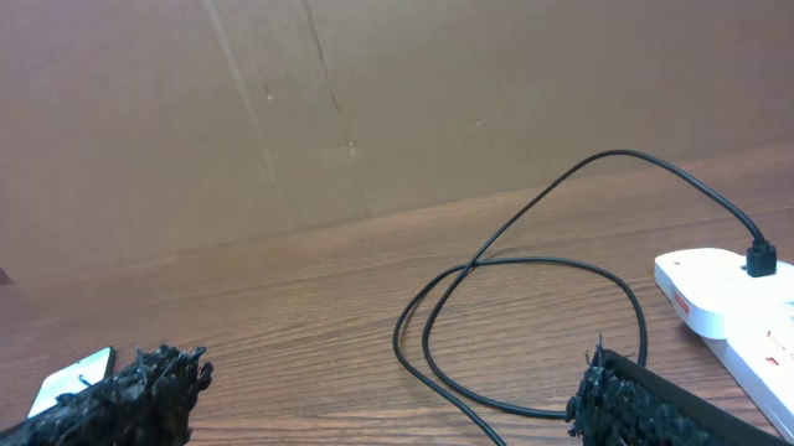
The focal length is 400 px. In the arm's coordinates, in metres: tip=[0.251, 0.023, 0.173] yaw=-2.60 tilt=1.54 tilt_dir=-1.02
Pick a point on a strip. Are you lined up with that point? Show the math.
Strip: at (718, 291)
Going straight down, the gripper lands: below the image
Error right in the image ≈ 0.188 m
Error up in the image ≈ 0.153 m
Image right, in the arm's axes = (cos(yaw), sin(yaw)) = (cos(-2.60), sin(-2.60)) = (-0.857, -0.516)
Image up, in the arm's axes = (-sin(yaw), cos(yaw)) = (0.516, -0.857)
Move = error right × image right + error up × image up = 0.188 × (-0.857, -0.516) + 0.153 × (0.516, -0.857) = (-0.082, -0.228) m
Goal = tip + move = (0.251, 0.023) + (-0.082, -0.228) = (0.169, -0.205) m
Length of the move = √((-0.082)² + (-0.228)²) = 0.242 m
Lined up (within 0.02 m)? 0.242 ≥ 0.02, so no
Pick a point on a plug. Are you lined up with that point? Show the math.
Plug: at (761, 259)
Going straight down, the gripper lands: below the image
Error right in the image ≈ 0.211 m
Error up in the image ≈ 0.152 m
Image right, in the arm's axes = (cos(yaw), sin(yaw)) = (cos(-2.60), sin(-2.60)) = (-0.857, -0.516)
Image up, in the arm's axes = (-sin(yaw), cos(yaw)) = (0.516, -0.857)
Move = error right × image right + error up × image up = 0.211 × (-0.857, -0.516) + 0.152 × (0.516, -0.857) = (-0.102, -0.239) m
Goal = tip + move = (0.251, 0.023) + (-0.102, -0.239) = (0.149, -0.216) m
Length of the move = √((-0.102)² + (-0.239)²) = 0.260 m
Lined up (within 0.02 m)? 0.260 ≥ 0.02, so no
